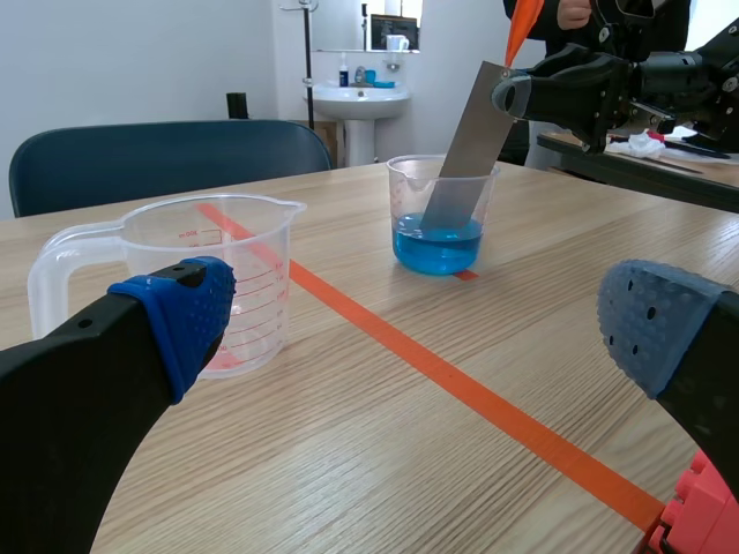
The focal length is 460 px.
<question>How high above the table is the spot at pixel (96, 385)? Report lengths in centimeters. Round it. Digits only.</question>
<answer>12</answer>
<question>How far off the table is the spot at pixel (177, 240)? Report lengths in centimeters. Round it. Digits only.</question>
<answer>7</answer>
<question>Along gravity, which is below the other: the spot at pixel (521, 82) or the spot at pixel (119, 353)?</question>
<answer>spot at pixel (119, 353)</answer>
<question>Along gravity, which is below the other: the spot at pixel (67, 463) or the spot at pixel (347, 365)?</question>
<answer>spot at pixel (347, 365)</answer>
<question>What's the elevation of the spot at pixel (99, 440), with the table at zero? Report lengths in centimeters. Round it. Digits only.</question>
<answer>11</answer>
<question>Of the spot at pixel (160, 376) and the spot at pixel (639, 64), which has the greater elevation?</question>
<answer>spot at pixel (639, 64)</answer>
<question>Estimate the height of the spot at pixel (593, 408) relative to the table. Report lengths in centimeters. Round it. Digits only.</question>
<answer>0</answer>
